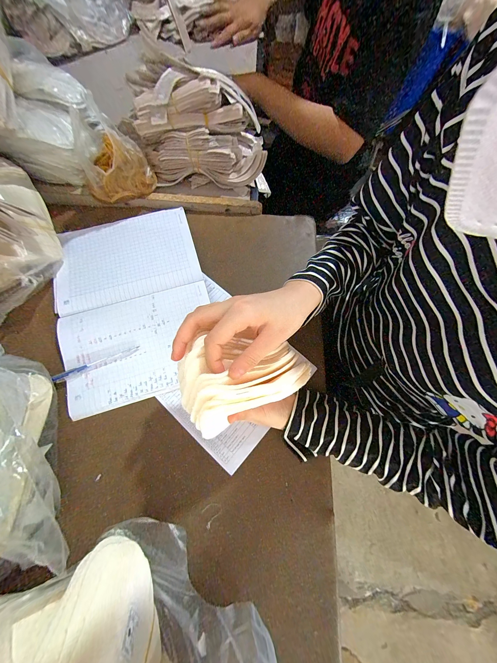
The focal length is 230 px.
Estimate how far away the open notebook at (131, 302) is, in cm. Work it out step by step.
Edge pixels: (131, 217), (131, 403)
Actual span: about 32.7 cm
Span in pixels = 403 - 217 = 186 px
Distance = focal length * actual span / span in pixels = 230 * 32.7 / 186 = 40.4 cm
